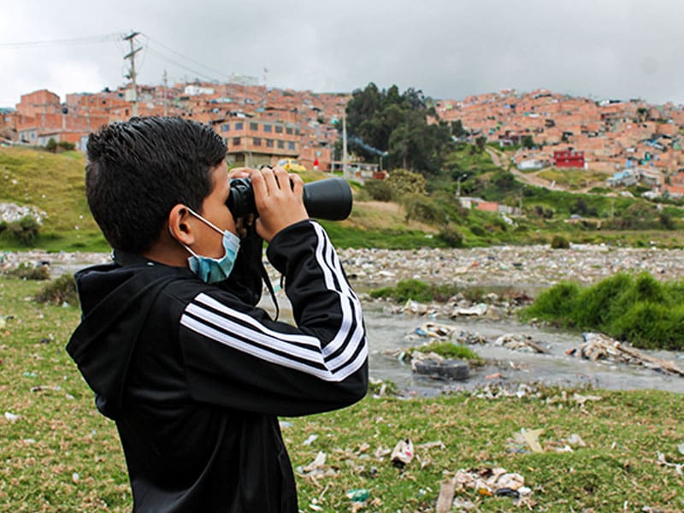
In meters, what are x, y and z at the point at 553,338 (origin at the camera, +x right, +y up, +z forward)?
(2.87, -1.11, 8.85)

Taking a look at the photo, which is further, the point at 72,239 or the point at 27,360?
the point at 72,239

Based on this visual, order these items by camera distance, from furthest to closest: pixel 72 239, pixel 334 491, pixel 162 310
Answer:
1. pixel 72 239
2. pixel 334 491
3. pixel 162 310

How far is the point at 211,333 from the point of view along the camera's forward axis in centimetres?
106

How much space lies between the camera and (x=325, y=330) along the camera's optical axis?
1132mm

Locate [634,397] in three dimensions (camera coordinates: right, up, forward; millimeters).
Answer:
(2228, -1070, 4965)

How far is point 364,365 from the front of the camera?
3.81 ft

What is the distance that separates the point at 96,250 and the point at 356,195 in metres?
15.2

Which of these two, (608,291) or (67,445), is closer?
(67,445)

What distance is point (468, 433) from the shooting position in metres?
3.85

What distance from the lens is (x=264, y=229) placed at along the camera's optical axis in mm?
1232

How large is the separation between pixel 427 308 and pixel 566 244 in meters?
21.2

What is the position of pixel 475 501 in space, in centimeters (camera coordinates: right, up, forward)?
(59, -107, 286)

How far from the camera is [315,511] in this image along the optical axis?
9.29 feet

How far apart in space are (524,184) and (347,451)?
69970mm

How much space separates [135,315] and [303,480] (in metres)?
2.30

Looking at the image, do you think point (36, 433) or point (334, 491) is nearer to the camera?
point (334, 491)

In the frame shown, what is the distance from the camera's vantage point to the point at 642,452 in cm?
339

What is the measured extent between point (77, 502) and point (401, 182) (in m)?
41.3

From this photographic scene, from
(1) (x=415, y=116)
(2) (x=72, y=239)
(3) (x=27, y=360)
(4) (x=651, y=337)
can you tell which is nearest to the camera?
(3) (x=27, y=360)

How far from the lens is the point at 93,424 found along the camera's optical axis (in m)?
3.98

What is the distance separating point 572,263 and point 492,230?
730 inches

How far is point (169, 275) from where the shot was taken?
3.67 feet
